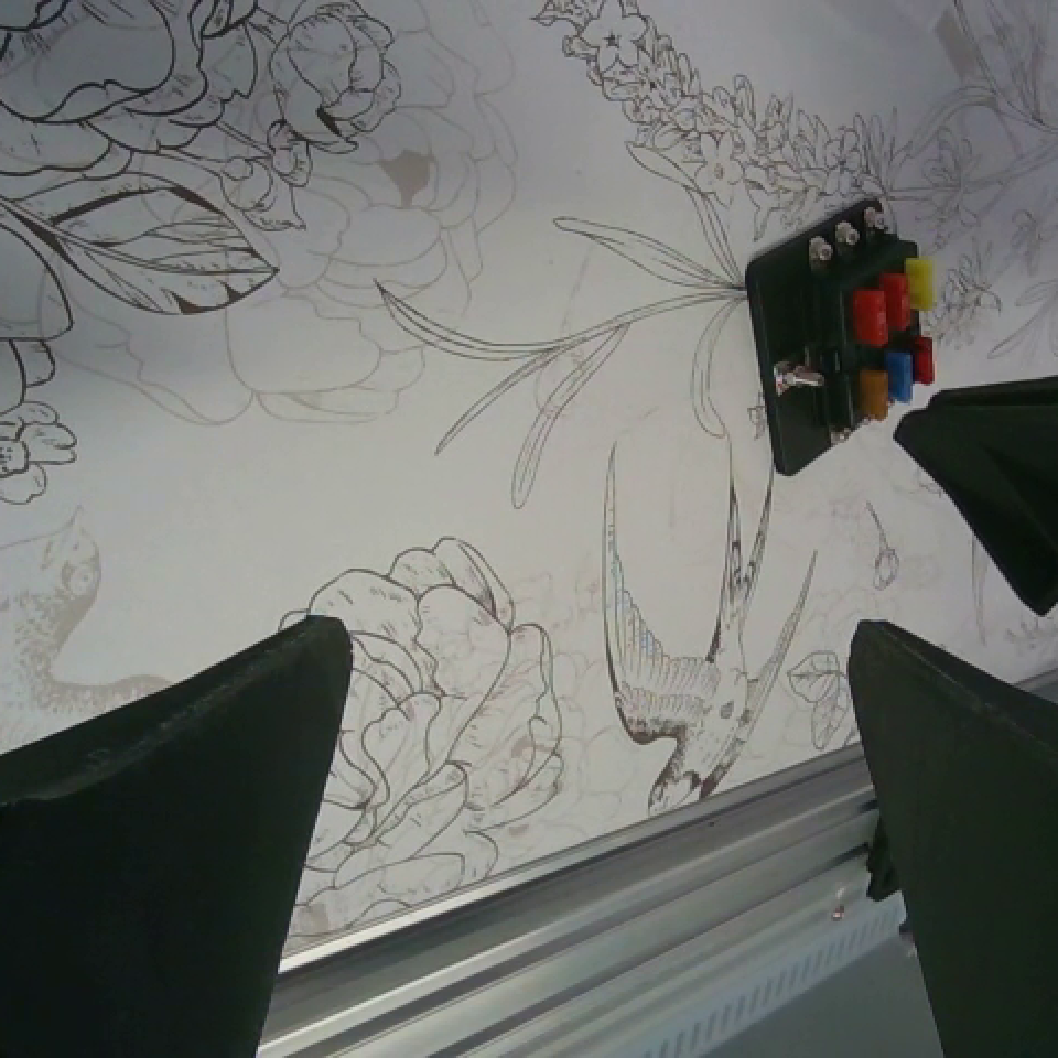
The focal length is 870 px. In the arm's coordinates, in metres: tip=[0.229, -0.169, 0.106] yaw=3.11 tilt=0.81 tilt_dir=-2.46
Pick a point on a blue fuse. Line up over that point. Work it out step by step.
Blue fuse: at (898, 362)
Spot straight below the gripper: (337, 487)
Error right in the image ≈ 0.204 m
Error up in the image ≈ 0.011 m
Image right, in the arm's axes = (cos(yaw), sin(yaw)) = (cos(3.11), sin(3.11)) = (-1.000, 0.032)
Image up, in the arm's axes = (-sin(yaw), cos(yaw)) = (-0.032, -1.000)
Move = error right × image right + error up × image up = 0.204 × (-1.000, 0.032) + 0.011 × (-0.032, -1.000) = (-0.204, -0.004) m
Goal = tip + move = (0.229, -0.169) + (-0.204, -0.004) = (0.025, -0.173) m
Length of the move = √((-0.204)² + (-0.004)²) = 0.204 m
Lined up before the move (within 0.02 m)? 0.204 ≥ 0.02, so no
